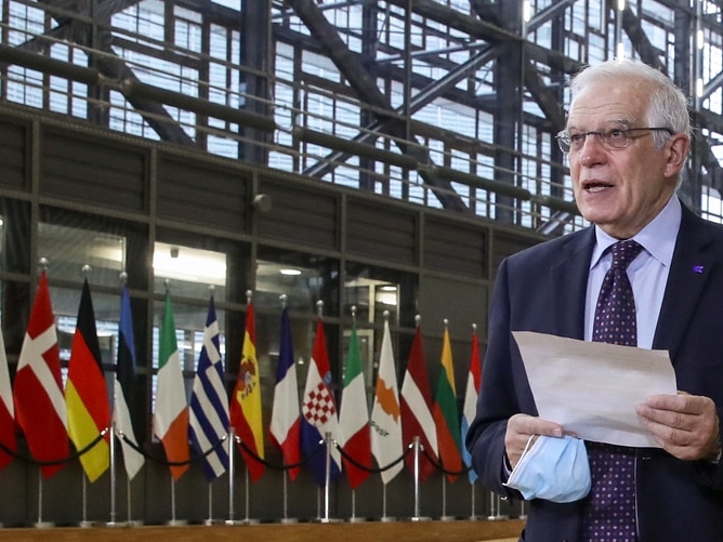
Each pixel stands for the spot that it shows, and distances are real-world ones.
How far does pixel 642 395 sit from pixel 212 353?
29.5ft

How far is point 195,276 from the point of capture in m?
11.7

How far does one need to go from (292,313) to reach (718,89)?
29.4ft

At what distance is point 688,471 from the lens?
7.41 ft

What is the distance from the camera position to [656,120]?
7.92 feet

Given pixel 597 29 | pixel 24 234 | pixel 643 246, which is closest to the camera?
pixel 643 246

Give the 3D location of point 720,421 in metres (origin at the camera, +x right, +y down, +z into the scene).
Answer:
(0.54, 0.23, 2.16)

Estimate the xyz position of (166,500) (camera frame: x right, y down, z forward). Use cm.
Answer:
(-151, 177, 1118)

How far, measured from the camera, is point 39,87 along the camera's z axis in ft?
35.0

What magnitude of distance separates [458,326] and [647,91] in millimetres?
12093

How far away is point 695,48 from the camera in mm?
18443

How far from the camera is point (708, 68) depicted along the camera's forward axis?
18.8 m

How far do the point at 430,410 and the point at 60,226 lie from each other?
4.05 metres

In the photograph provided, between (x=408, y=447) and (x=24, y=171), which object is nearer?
(x=24, y=171)

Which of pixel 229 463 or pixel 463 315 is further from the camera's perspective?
pixel 463 315

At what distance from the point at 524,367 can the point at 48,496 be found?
8.42 meters

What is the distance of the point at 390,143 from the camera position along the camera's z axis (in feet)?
46.1

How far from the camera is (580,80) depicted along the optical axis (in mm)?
2434

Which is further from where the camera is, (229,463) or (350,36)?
(350,36)

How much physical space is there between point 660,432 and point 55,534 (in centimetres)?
760

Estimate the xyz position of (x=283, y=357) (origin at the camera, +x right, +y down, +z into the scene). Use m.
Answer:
(-0.63, 0.70, 11.70)

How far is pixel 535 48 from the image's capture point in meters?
16.3

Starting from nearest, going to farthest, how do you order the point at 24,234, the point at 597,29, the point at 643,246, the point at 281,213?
the point at 643,246
the point at 24,234
the point at 281,213
the point at 597,29
